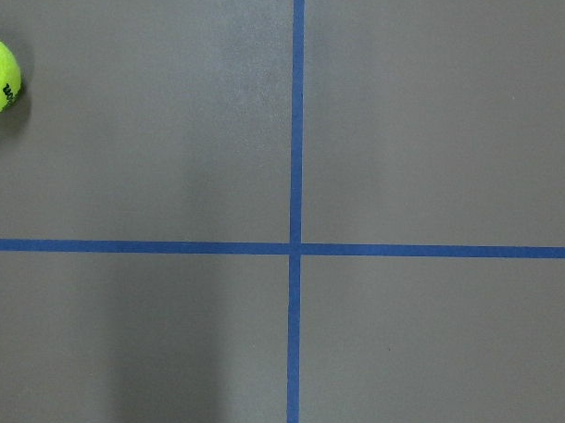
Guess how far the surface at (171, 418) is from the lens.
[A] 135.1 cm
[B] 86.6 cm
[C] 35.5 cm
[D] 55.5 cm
C
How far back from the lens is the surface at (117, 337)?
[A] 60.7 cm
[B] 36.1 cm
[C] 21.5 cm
B
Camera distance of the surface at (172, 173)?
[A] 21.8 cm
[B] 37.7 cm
B
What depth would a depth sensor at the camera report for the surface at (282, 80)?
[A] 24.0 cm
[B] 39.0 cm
B
